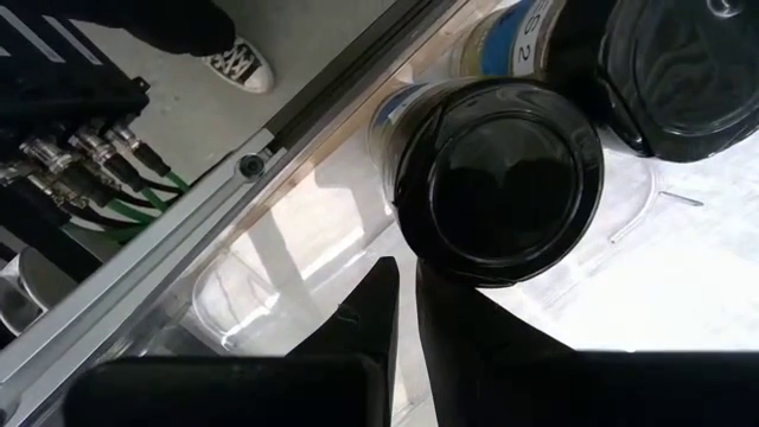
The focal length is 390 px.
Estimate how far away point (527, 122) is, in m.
0.078
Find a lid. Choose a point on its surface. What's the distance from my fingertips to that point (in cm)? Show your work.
Where the fingertips would meet: at (413, 279), depth ≈ 10.9 cm
Lid: at (499, 209), depth ≈ 8.1 cm
Forward = object depth - fingertip depth = 8.1 - 10.9 = -2.8 cm
Right of the fingertips ≈ 1.6 cm
Down from the fingertips ≈ -1.9 cm
Straight-line distance = √(forward² + right² + down²) = √((-2.8)² + 1.6² + (-1.9)²) = 3.7 cm
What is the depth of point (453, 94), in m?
0.077
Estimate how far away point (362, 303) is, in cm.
7.7
